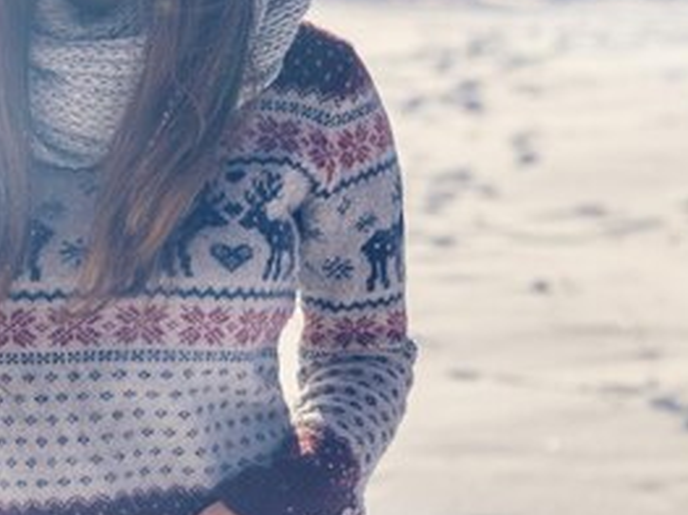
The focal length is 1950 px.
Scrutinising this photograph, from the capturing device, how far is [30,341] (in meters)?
1.80

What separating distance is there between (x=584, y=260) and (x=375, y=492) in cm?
249

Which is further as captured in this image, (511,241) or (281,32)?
(511,241)

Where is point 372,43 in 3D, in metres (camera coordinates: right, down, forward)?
(0.20, -1.52, 13.82)

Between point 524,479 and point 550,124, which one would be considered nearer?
point 524,479

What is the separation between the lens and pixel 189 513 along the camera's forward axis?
1796mm

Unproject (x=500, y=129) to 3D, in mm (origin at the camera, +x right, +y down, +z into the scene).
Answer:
(776, -634, 9617)

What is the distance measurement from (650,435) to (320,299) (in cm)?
298

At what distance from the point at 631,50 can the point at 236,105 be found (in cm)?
1066

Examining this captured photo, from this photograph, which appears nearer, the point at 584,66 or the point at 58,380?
the point at 58,380

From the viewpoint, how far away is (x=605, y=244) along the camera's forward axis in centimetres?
707

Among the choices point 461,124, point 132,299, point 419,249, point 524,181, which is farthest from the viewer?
point 461,124

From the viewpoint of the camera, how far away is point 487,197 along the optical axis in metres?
8.02

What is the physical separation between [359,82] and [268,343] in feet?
0.88

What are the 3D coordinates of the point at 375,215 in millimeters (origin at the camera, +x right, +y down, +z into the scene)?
(31, -41, 1895)

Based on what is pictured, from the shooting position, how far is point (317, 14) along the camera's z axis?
1484cm

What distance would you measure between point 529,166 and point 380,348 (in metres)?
6.76

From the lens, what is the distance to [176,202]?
1767mm

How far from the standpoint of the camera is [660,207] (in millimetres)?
7675

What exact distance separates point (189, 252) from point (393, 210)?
0.22m

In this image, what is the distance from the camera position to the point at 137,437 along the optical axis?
178 centimetres

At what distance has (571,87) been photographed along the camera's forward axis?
1077 centimetres

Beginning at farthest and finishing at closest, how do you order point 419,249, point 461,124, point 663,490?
point 461,124, point 419,249, point 663,490
